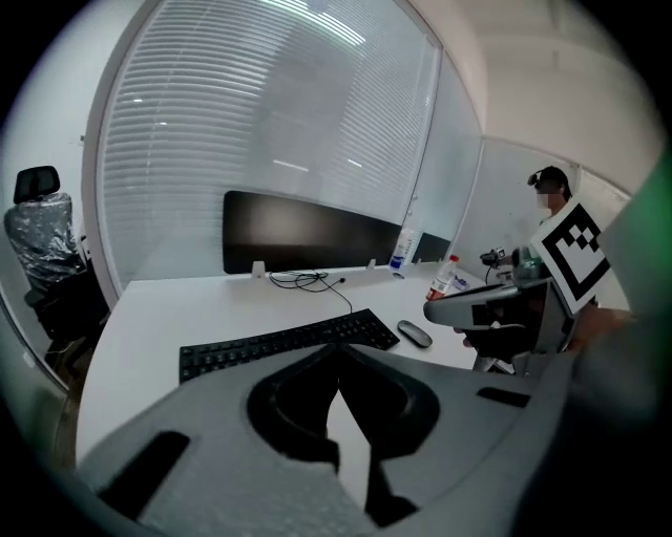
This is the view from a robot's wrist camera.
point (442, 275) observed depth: 51.8 cm
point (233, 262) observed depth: 41.6 cm
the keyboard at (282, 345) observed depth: 26.7 cm
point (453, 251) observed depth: 163.2 cm
